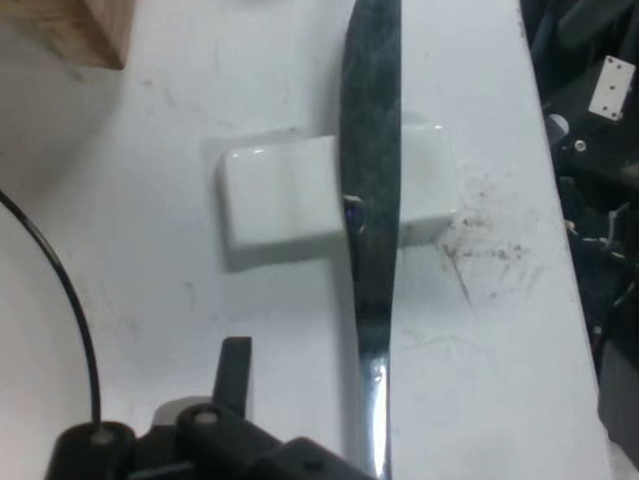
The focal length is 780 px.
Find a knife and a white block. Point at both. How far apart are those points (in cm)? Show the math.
Knife: at (370, 92), depth ≈ 22.7 cm
White block: at (280, 190), depth ≈ 22.9 cm
Offset across the image ≈ 3.8 cm
Depth offset = 22.9 - 22.7 = 0.2 cm
Straight-line distance = √(offset across the image² + depth offset²) = √(3.8² + 0.2²) = 3.8 cm
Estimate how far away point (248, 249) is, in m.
0.24
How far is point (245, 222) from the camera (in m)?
0.23
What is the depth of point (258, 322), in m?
0.24
